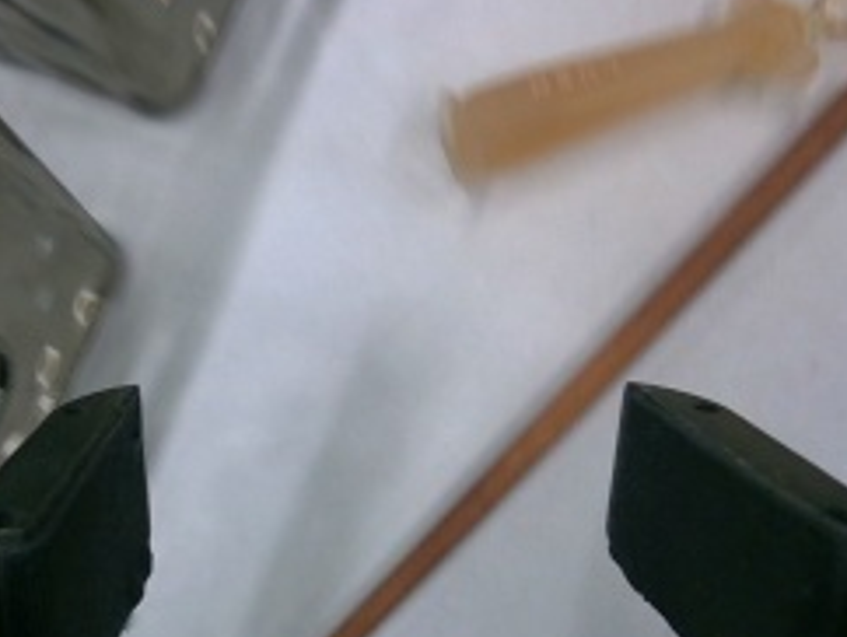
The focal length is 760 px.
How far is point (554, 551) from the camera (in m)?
0.16
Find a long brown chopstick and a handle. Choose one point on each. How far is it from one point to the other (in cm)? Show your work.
Long brown chopstick: pixel (834, 120), depth ≈ 16.9 cm
Handle: pixel (544, 110), depth ≈ 17.2 cm
Offset across the image ≈ 6.5 cm
Depth offset = 17.2 - 16.9 = 0.3 cm
Distance = sqrt(offset across the image^2 + depth offset^2) = sqrt(6.5^2 + 0.3^2) = 6.5 cm
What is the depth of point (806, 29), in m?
0.17
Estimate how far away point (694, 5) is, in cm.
17.6
